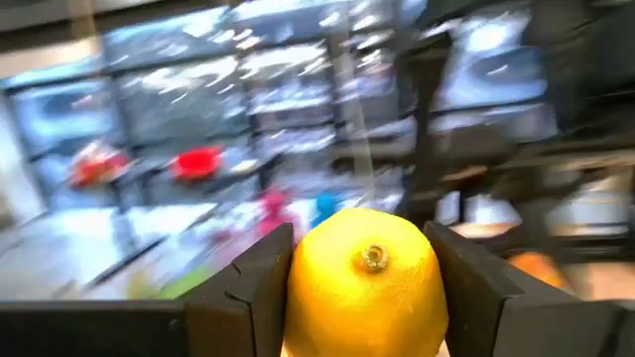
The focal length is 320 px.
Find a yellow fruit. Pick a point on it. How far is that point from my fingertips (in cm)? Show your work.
Where the fingertips would meet: pixel (350, 236), depth ≈ 11.0 cm
Yellow fruit: pixel (367, 308), depth ≈ 7.6 cm
Ahead = object depth − fingertip depth = 7.6 − 11.0 = -3.4 cm
Right of the fingertips ≈ 0.1 cm
Down from the fingertips ≈ 1.1 cm
Total distance = √(ahead² + right² + down²) = √((-3.4)² + 0.1² + 1.1²) = 3.6 cm
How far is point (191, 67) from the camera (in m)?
2.88
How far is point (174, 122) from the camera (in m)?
3.06
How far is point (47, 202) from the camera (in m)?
3.56
